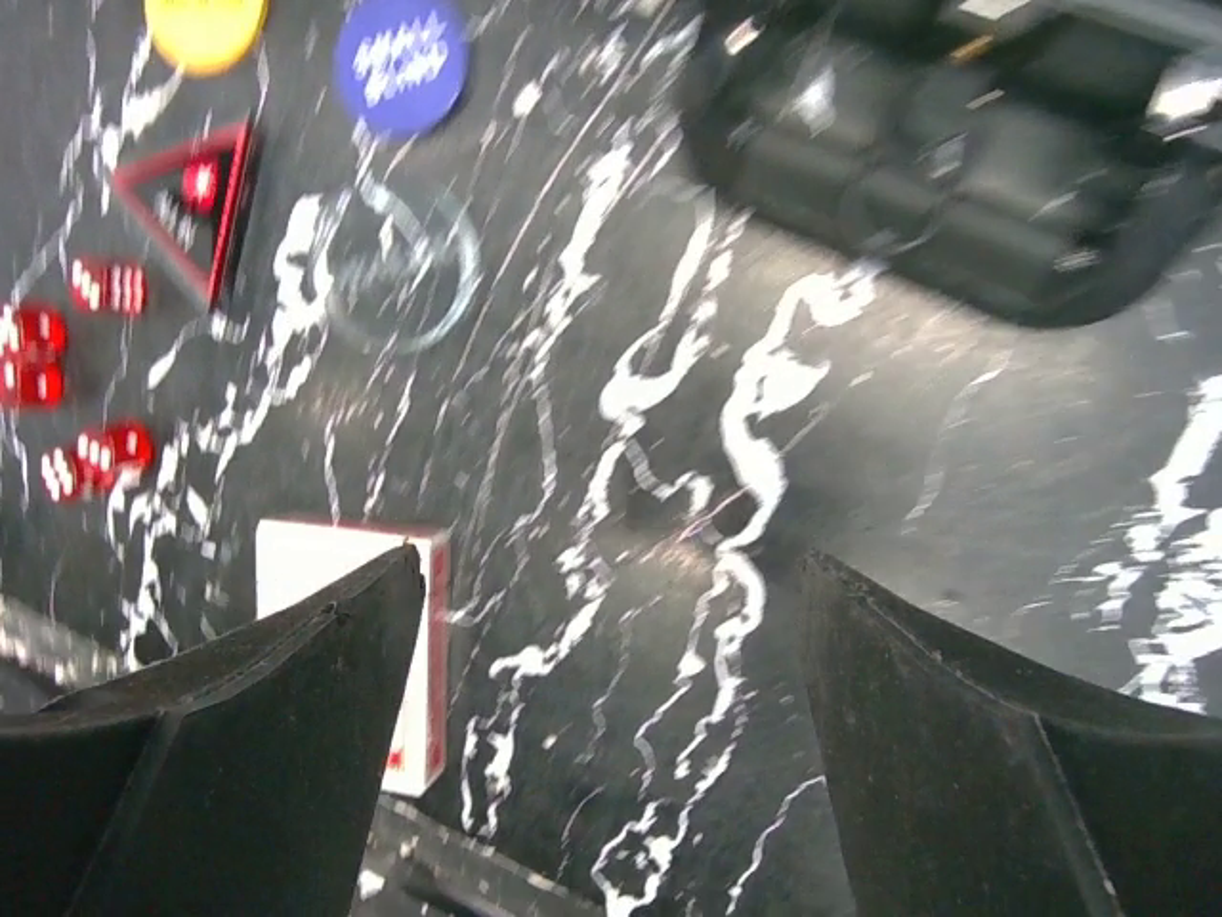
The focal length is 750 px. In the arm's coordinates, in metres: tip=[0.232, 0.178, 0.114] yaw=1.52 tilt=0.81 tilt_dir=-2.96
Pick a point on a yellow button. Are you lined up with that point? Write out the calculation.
Yellow button: pixel (201, 37)
Spot straight below the gripper: (679, 501)
Error right in the image ≈ -0.169 m
Error up in the image ≈ 0.161 m
Image right, in the arm's axes = (cos(yaw), sin(yaw)) = (cos(1.52), sin(1.52)) = (0.051, 0.999)
Image up, in the arm's axes = (-sin(yaw), cos(yaw)) = (-0.999, 0.051)
Move = error right * image right + error up * image up = -0.169 * (0.051, 0.999) + 0.161 * (-0.999, 0.051) = (-0.169, -0.161) m
Goal = tip + move = (0.232, 0.178) + (-0.169, -0.161) = (0.063, 0.017) m
Distance to move = sqrt((-0.169)^2 + (-0.161)^2) = 0.233 m
Lined up (within 0.02 m)? 0.233 >= 0.02, so no
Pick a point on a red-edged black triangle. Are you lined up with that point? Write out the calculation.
Red-edged black triangle: pixel (193, 230)
Spot straight below the gripper: (679, 501)
Error right in the image ≈ -0.175 m
Error up in the image ≈ 0.094 m
Image right, in the arm's axes = (cos(yaw), sin(yaw)) = (cos(1.52), sin(1.52)) = (0.051, 0.999)
Image up, in the arm's axes = (-sin(yaw), cos(yaw)) = (-0.999, 0.051)
Move = error right * image right + error up * image up = -0.175 * (0.051, 0.999) + 0.094 * (-0.999, 0.051) = (-0.103, -0.170) m
Goal = tip + move = (0.232, 0.178) + (-0.103, -0.170) = (0.129, 0.008) m
Distance to move = sqrt((-0.103)^2 + (-0.170)^2) = 0.199 m
Lined up (within 0.02 m)? 0.199 >= 0.02, so no
